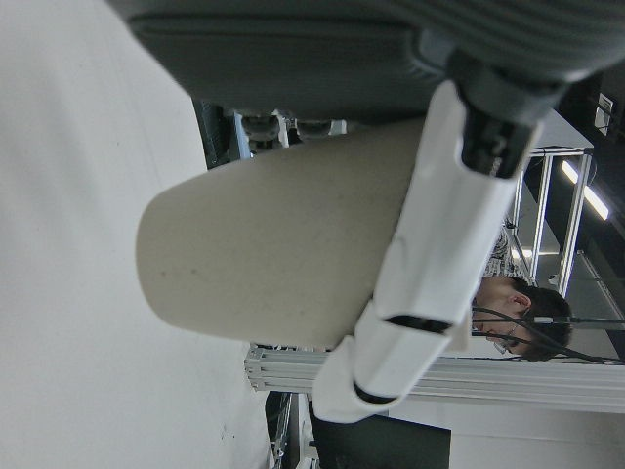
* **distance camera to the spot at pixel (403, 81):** 91 millimeters
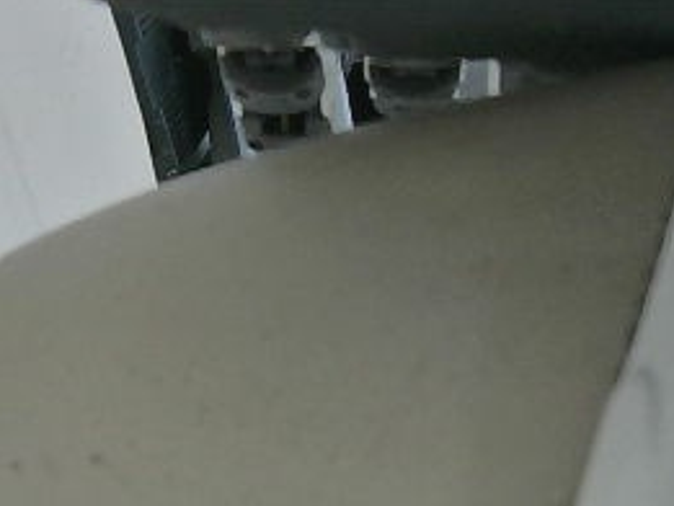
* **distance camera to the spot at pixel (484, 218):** 117 millimeters
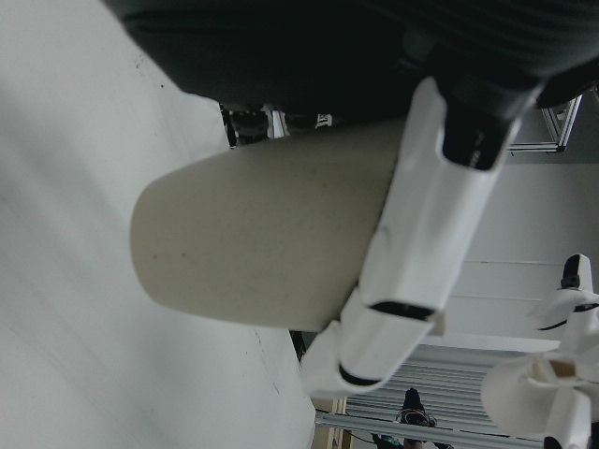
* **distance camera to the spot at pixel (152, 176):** 466 millimeters
